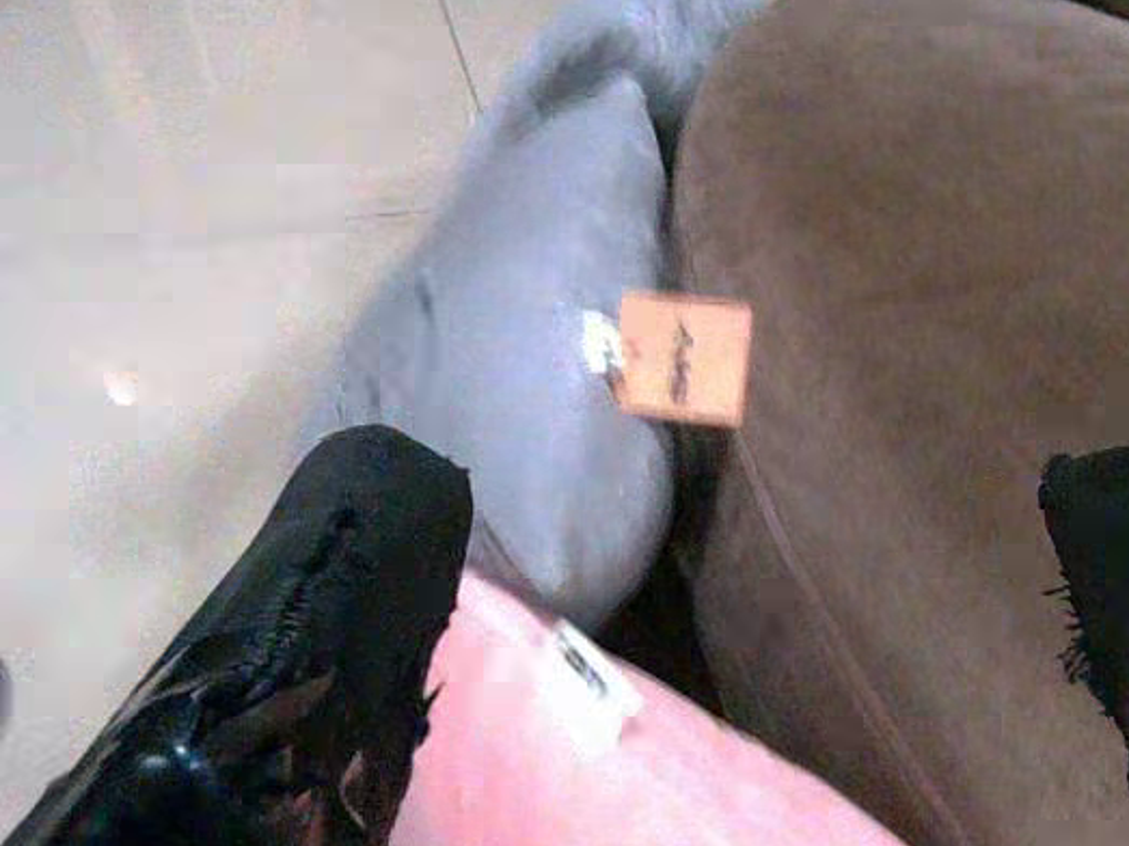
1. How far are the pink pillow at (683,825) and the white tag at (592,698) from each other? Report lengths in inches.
about 1.6 inches
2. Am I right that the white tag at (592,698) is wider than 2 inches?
no
